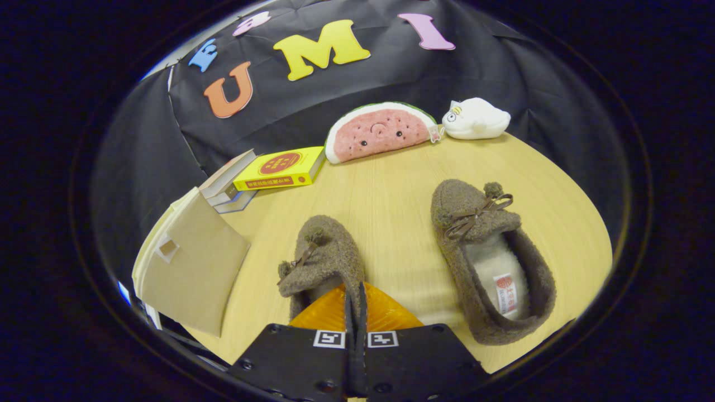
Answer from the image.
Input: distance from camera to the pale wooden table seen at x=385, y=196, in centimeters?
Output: The pale wooden table seen at x=385, y=196 sits about 33.3 centimeters away.
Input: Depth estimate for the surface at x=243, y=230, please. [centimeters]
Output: About 37.9 centimeters.
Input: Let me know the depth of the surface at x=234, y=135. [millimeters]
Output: Roughly 686 millimeters from the viewpoint.
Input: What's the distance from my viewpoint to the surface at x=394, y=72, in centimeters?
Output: About 51.4 centimeters.
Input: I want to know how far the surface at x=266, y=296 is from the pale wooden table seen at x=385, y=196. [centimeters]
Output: Estimated: 29.3 centimeters.
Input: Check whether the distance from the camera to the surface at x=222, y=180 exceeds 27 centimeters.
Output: Yes
